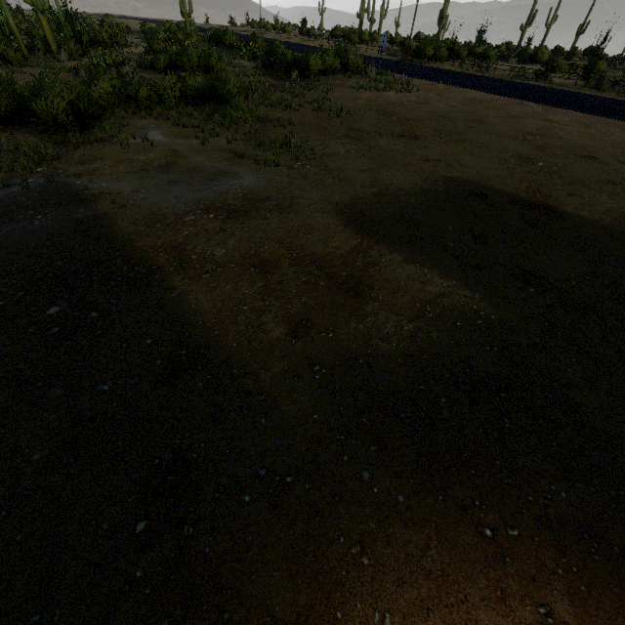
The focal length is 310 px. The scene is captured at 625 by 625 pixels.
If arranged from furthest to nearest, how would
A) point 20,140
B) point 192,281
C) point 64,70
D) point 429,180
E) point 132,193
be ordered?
point 64,70
point 20,140
point 429,180
point 132,193
point 192,281

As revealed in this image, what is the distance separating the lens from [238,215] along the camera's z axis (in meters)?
7.89

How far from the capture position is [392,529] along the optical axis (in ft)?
10.1

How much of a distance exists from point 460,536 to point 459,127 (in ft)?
57.4

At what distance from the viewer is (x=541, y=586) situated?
2773mm

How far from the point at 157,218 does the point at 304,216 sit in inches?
141

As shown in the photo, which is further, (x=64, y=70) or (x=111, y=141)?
(x=64, y=70)

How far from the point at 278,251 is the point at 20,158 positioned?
9219 millimetres

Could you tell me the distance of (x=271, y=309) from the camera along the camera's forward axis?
17.8 feet

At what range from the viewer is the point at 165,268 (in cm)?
614

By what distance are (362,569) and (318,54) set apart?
93.5 ft

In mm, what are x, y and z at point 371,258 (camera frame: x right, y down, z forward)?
(1250, -1147, 6613)

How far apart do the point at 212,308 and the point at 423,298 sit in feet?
12.4

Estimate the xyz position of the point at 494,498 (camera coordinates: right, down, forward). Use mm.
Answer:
(1937, 1979, 3324)

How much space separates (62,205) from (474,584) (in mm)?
10738

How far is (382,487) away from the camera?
3.37 metres

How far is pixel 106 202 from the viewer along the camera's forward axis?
8.23 m

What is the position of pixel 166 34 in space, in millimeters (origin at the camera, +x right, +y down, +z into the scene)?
(-18702, -35590, 40031)

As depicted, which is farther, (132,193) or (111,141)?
(111,141)

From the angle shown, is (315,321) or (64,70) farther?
(64,70)

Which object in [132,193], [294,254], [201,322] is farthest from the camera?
[132,193]

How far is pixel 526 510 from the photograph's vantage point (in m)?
3.24

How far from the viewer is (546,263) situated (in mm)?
6762
